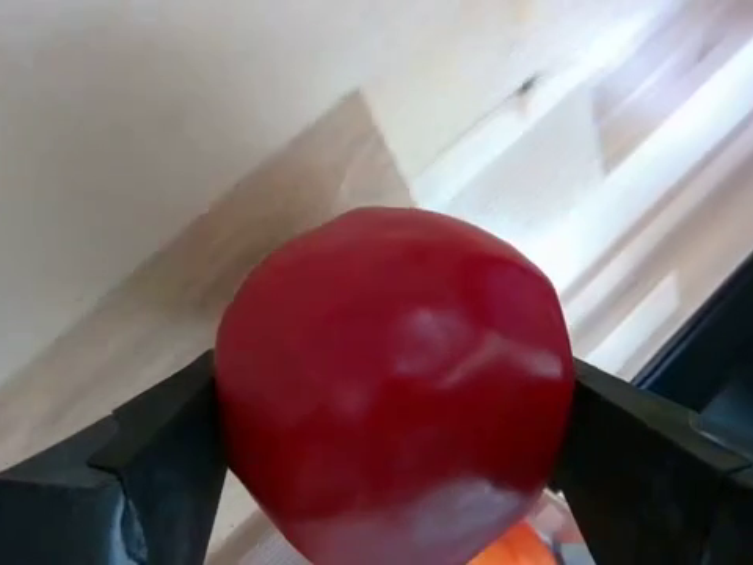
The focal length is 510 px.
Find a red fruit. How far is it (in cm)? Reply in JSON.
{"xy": [394, 352], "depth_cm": 6.9}
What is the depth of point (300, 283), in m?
0.08
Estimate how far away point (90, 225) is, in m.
0.10
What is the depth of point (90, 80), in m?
0.09
